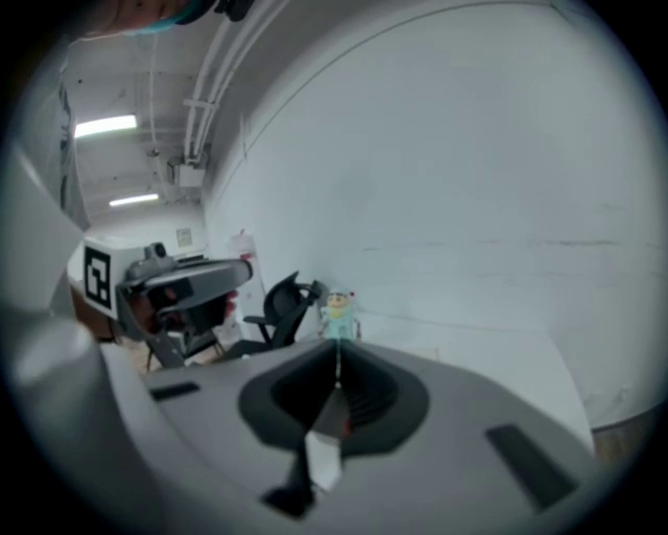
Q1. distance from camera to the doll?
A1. The camera is 457 millimetres from the doll.

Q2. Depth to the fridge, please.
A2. This photo doesn't show any fridge.

